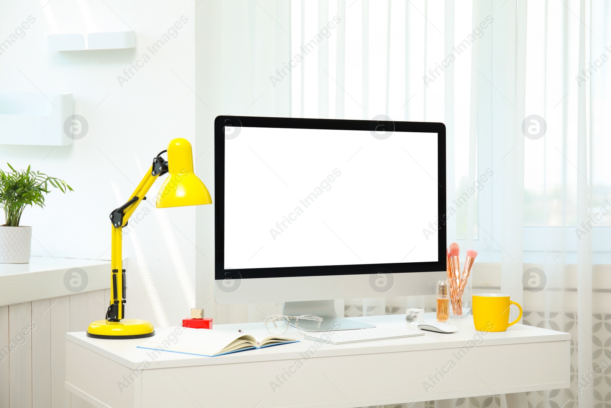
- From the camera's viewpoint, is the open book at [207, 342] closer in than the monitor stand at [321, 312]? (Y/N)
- Y
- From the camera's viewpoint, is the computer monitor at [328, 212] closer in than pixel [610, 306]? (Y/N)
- Y
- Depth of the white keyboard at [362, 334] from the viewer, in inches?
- 73.0 inches
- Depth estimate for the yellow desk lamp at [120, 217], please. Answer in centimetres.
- 184.4 centimetres
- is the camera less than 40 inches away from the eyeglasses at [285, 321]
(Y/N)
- N
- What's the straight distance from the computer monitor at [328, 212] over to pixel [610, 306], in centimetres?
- 97.8 centimetres
